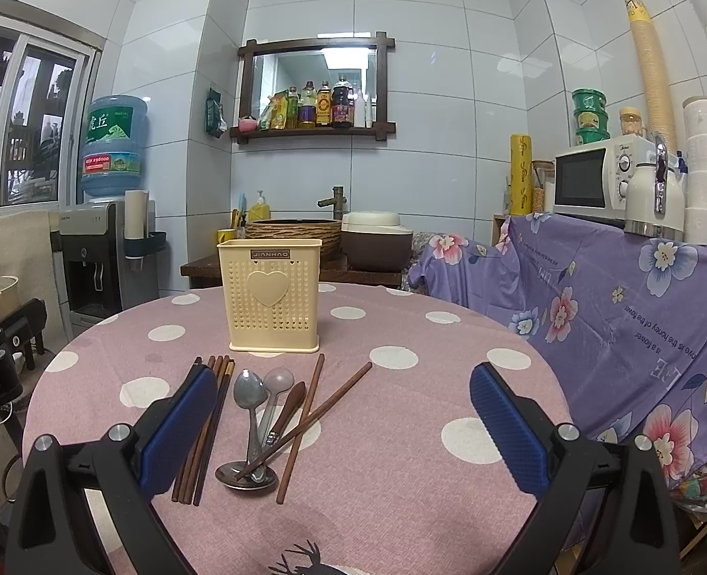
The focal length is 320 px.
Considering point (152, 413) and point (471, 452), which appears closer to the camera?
point (152, 413)

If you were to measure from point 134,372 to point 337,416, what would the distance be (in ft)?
0.917

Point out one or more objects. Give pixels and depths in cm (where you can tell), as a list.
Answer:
- wooden spoon [292, 401]: 31.3 cm
- cream perforated utensil holder [271, 296]: 41.8 cm
- microwave [593, 176]: 73.1 cm
- purple floral cover [624, 314]
- pink polka-dot cloth [394, 457]: 24.6 cm

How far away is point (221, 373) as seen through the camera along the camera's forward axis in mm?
359

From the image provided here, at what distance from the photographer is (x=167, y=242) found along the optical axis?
1.083m

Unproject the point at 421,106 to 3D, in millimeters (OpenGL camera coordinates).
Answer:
(329, 851, -1282)

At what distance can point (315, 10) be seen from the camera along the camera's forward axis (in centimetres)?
115.1

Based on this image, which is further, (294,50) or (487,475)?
(294,50)

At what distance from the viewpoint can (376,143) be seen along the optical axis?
1.341 metres

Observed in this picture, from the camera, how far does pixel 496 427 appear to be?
0.285 ft

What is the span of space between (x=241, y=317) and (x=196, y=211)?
3.007ft

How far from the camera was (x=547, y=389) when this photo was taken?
0.335 m

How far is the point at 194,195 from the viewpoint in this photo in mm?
1093

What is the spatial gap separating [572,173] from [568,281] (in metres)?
0.426

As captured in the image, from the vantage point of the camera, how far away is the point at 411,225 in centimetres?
143.3

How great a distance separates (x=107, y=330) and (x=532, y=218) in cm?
129.6

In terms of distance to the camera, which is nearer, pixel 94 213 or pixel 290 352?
pixel 290 352

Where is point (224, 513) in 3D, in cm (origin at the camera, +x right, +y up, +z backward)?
(-9.1, -16.6, -17.1)
